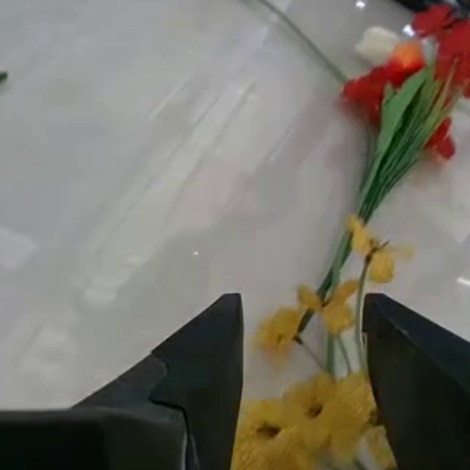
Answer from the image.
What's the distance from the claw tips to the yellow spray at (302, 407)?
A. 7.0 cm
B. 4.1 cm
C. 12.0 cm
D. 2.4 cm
C

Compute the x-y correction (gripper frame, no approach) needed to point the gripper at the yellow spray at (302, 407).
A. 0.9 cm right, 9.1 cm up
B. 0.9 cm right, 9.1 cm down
B

